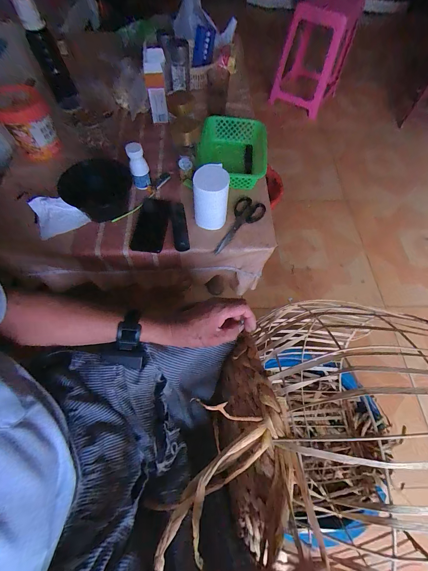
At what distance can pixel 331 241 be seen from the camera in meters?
1.133

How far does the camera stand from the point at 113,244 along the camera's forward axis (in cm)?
59.8

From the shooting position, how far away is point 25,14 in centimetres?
61.6

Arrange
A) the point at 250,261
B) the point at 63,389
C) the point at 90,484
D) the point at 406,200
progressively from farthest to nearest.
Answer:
the point at 406,200
the point at 250,261
the point at 63,389
the point at 90,484

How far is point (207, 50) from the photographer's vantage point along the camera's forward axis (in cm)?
94.1

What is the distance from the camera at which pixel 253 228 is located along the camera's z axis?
0.629 metres

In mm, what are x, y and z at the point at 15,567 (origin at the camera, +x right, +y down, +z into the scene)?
(-195, 277, 243)

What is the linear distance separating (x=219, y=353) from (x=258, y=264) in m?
0.279

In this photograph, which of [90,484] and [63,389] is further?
[63,389]

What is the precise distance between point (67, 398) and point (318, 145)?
1.693 metres

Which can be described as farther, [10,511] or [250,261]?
[250,261]

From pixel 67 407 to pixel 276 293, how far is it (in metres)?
0.832

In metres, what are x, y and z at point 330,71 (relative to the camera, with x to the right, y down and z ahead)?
(0.669, -1.229, 1.418)

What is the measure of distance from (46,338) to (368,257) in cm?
121.1

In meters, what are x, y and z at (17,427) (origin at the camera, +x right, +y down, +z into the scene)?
(-0.219, 0.158, 0.276)

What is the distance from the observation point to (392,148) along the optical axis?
60.53 inches

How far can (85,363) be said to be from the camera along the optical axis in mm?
442

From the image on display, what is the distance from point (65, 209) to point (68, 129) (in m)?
0.277

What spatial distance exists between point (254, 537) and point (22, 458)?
1.038 feet

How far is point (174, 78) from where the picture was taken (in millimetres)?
770

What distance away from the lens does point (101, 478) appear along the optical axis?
361 millimetres

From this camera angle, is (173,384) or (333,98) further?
(333,98)

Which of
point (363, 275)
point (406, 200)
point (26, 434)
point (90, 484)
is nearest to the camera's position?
point (26, 434)
